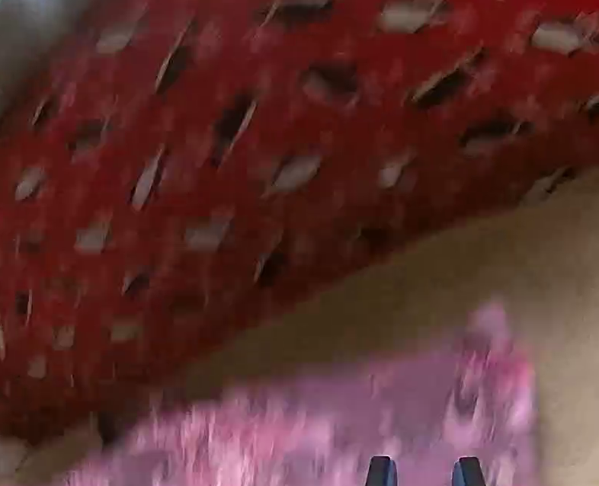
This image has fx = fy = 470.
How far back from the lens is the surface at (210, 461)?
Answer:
21.5 centimeters
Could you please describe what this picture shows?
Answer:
The picture is a motion-blurred view of a red material with dark and pale markings across the top, a plain tan area in between, and a pink and purple patterned item at the bottom, where two dark gripper tips are visible.
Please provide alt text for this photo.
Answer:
Blurred close-up of a red patterned fabric and a pink and purple patterned item on either side of a tan surface.
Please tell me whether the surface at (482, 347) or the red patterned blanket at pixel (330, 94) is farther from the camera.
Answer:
The red patterned blanket at pixel (330, 94)
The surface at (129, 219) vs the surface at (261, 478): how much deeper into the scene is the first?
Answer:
18.9 centimeters
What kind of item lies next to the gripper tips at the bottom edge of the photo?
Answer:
A pink and purple patterned fabric-like item
